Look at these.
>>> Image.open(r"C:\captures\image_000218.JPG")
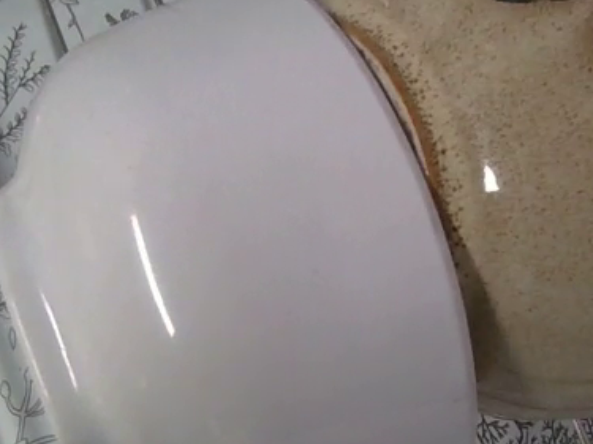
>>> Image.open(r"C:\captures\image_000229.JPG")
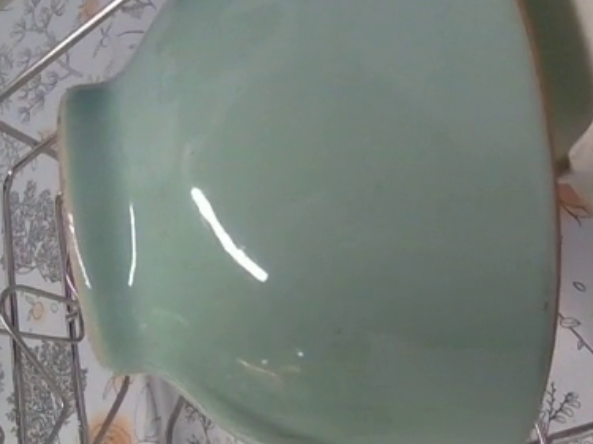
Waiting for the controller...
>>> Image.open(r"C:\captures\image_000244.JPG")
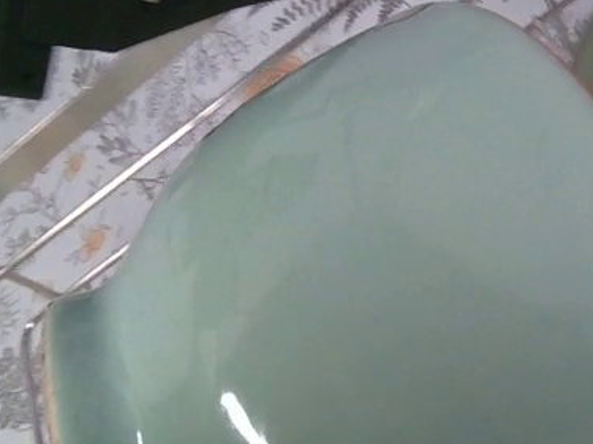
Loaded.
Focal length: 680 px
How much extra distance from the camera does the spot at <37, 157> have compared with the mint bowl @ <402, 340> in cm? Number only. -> 18.6
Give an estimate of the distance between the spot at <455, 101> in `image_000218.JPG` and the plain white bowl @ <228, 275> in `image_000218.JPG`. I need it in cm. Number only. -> 3.7
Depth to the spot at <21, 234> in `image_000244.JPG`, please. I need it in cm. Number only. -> 42.8
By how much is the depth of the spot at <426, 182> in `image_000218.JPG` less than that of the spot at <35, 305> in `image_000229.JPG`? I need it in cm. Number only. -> 28.8
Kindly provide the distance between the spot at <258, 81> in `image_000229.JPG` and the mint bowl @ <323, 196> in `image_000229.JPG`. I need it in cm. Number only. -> 1.8
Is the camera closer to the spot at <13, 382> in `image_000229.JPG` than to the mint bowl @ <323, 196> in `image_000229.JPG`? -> no
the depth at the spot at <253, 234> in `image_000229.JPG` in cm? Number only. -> 9.3
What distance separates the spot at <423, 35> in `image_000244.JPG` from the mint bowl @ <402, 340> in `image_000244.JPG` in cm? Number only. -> 4.1
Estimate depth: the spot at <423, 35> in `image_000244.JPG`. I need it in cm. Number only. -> 8.9
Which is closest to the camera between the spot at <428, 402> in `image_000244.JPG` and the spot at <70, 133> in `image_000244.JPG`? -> spot at <428, 402> in `image_000244.JPG`
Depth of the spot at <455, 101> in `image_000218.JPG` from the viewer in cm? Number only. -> 8.8
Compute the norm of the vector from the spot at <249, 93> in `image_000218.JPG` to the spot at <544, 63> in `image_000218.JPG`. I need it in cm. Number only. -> 3.8
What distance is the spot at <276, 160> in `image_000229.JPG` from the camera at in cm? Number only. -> 9.2
